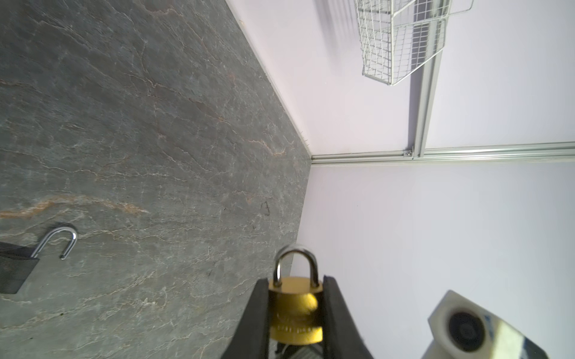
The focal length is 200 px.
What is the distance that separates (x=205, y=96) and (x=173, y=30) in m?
0.10

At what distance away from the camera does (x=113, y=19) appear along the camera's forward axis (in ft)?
0.81

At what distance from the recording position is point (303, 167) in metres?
0.77

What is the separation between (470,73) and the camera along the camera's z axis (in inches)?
17.94

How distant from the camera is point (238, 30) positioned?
1.457ft

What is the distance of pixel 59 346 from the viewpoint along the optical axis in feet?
0.68

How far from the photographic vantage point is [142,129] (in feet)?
0.90

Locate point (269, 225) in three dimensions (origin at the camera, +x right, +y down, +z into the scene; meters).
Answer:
(-0.059, 0.126, 0.558)

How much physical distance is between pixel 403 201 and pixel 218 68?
0.66 metres

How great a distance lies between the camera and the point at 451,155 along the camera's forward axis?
0.67 m

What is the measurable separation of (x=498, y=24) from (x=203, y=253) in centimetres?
66.5

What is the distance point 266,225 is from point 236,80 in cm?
33.9

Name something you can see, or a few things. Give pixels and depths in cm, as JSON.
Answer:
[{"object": "brass padlock", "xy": [296, 310], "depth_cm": 7.5}]

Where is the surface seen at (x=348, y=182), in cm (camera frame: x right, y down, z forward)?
(22.3, 2.1, 78.4)

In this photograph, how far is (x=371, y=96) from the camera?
581 millimetres

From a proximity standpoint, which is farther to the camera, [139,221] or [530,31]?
[530,31]

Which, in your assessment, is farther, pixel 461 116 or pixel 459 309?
pixel 461 116
